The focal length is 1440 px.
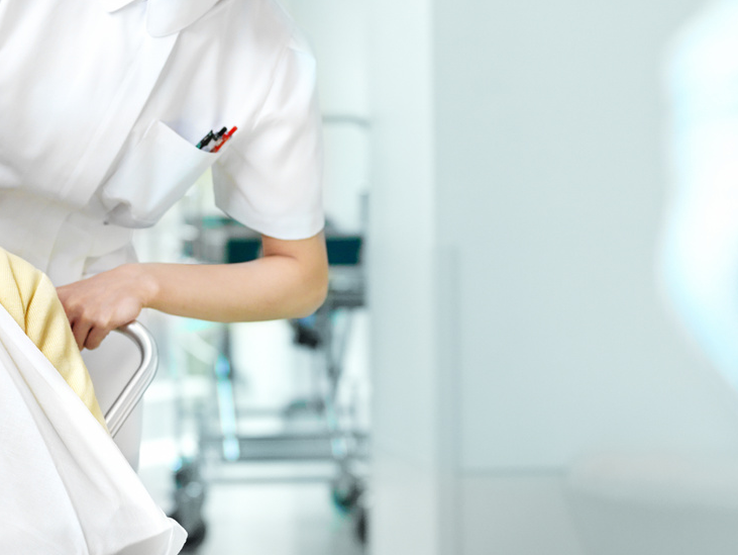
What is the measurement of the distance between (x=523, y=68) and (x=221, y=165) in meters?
1.88

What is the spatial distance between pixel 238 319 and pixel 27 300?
0.31 meters

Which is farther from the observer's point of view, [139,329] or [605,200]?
[605,200]

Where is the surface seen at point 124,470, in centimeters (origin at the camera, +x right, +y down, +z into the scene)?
(-24, 19, 143)

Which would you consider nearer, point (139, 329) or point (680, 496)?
point (139, 329)

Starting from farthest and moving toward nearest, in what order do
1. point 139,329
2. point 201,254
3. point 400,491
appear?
1. point 201,254
2. point 400,491
3. point 139,329

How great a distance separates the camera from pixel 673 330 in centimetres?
370

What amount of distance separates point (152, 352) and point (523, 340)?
2.16 metres

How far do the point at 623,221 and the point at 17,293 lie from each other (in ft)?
7.80

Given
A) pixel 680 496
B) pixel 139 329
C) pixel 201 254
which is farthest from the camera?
pixel 201 254

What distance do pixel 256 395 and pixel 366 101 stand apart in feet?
11.3

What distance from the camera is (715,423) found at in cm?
377

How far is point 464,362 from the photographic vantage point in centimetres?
374

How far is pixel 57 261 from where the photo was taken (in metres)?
1.89

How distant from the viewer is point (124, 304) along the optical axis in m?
1.64

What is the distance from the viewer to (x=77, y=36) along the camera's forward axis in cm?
179

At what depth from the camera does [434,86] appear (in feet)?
12.0

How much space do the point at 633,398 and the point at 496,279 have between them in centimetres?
47

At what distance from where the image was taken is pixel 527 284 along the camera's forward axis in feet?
12.2

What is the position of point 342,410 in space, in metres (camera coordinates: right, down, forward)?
(-0.10, 0.50, 5.44)

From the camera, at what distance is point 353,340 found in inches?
276

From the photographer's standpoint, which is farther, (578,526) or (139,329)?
(578,526)

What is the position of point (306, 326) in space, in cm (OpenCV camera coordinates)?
(-22, 17, 510)
